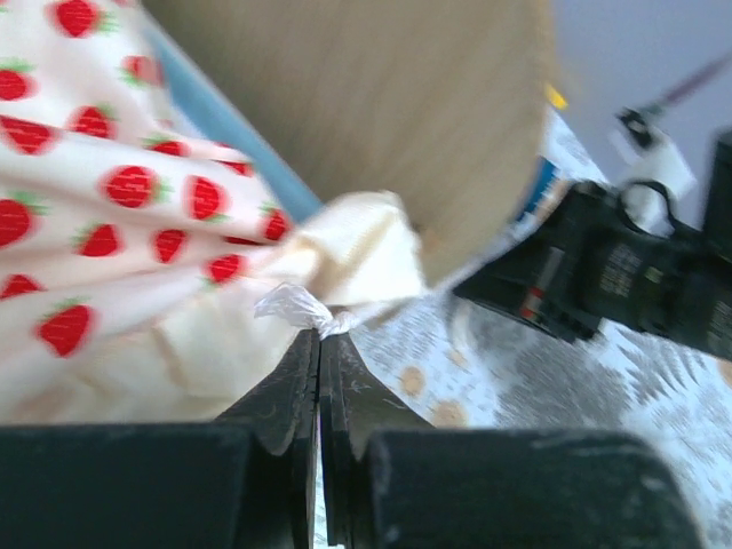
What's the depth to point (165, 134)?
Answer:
19.1 cm.
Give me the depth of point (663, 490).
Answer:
3.2 cm.
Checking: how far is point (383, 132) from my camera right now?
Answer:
24.2 cm.
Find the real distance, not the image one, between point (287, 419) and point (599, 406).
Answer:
40.7 cm.
